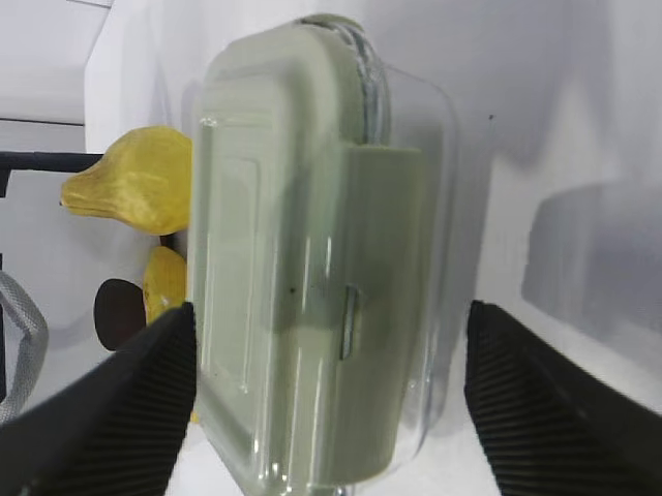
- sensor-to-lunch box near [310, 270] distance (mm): 124
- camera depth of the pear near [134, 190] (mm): 323
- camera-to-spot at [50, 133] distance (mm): 1204
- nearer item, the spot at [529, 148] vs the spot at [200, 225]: spot at [529, 148]
